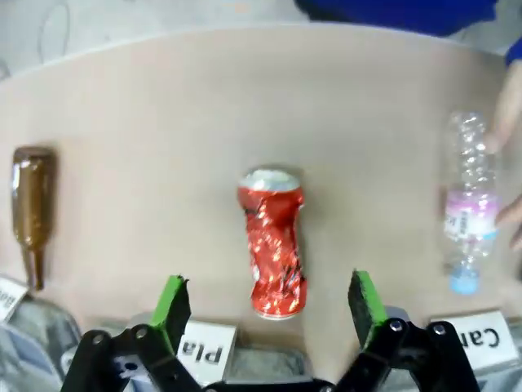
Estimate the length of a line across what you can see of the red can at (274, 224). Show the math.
True size ≈ 12.9 cm
Endpoints: (267, 168), (286, 317)
Size in the image = √((286 − 267)² + (317 − 168)²) = 150 px
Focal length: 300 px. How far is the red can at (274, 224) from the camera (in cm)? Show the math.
Distance = focal length × true size / size in the image = 300 × 12.9 / 150 = 25.8 cm
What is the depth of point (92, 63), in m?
0.260
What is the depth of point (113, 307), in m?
0.334
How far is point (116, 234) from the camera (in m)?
0.305
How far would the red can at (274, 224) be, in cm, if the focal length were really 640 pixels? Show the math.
Distance = focal length × true size / size in the image = 640 × 12.9 / 150 = 55.0 cm
